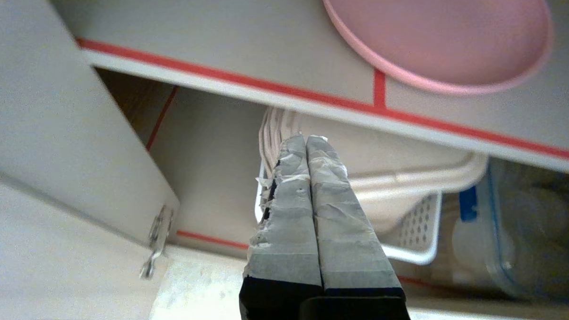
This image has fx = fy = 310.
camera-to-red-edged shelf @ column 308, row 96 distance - 23.1 centimetres
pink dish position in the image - column 438, row 35
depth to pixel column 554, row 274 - 42.9 centimetres
